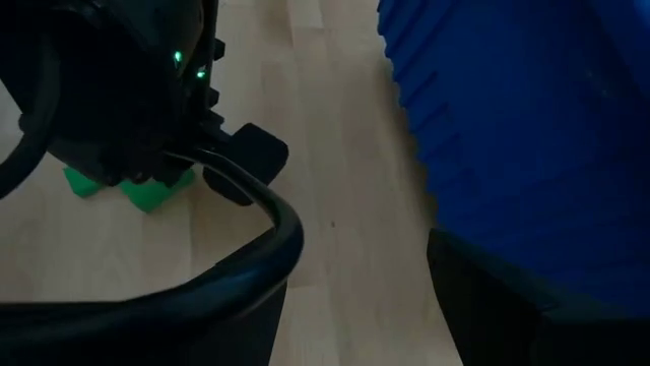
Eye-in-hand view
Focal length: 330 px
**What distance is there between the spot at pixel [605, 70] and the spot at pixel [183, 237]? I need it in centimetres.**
33.8 cm.

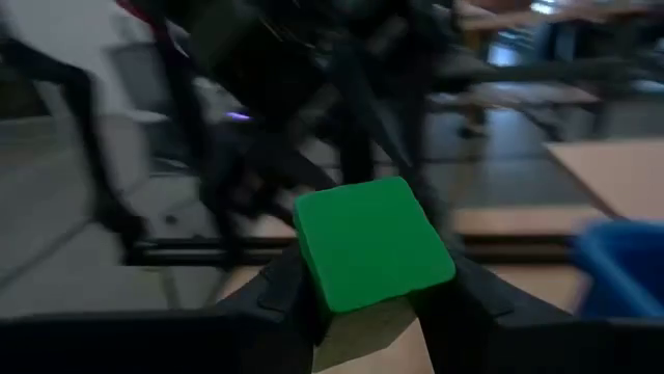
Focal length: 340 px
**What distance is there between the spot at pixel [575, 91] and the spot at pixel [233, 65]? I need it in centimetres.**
254.3 cm.

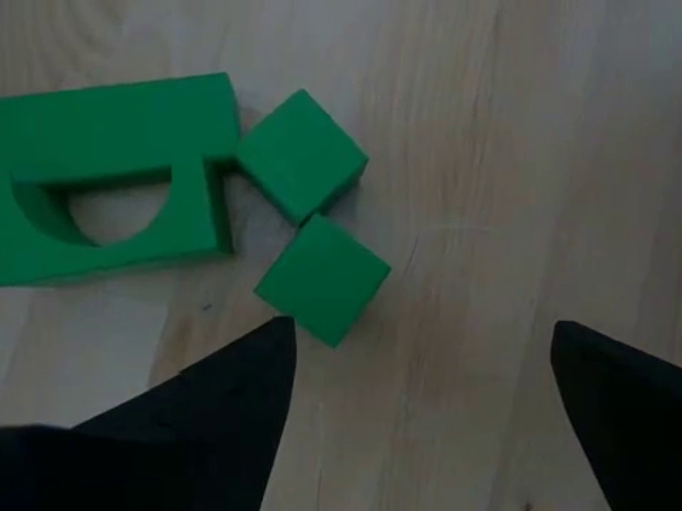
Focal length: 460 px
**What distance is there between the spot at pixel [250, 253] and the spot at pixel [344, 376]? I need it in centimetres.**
5.4 cm.

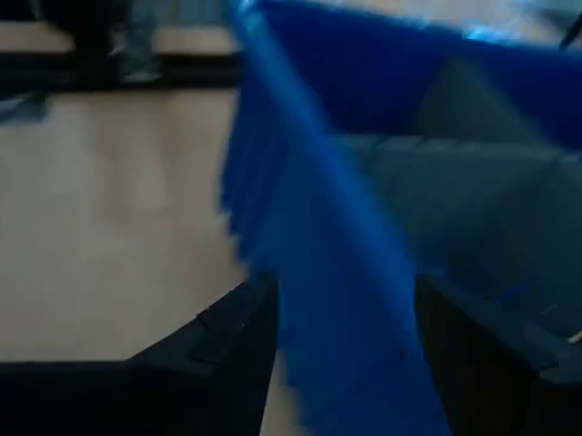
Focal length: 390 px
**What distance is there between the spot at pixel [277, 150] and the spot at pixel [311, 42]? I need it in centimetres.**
13.9 cm.

